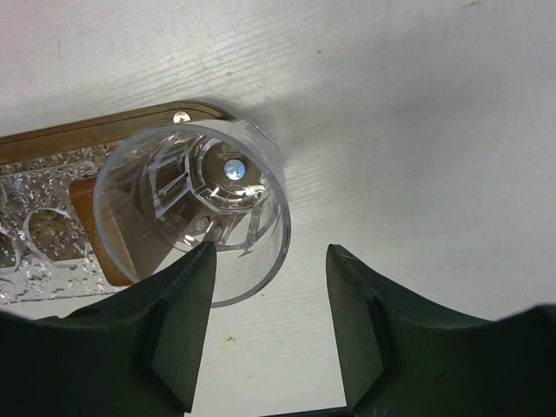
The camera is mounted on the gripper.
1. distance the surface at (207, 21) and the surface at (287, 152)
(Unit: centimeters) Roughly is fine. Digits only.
10
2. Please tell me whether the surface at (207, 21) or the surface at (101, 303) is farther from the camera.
surface at (207, 21)
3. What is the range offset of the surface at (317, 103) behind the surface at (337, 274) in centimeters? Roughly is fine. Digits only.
11
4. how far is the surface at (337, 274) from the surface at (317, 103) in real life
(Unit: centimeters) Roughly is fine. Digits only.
14
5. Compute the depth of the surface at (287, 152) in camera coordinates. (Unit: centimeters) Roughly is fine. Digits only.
24
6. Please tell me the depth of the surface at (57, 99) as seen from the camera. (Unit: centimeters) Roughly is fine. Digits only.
25
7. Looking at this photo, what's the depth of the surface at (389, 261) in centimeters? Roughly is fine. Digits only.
27
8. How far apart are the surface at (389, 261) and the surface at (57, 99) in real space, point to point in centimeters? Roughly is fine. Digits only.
28
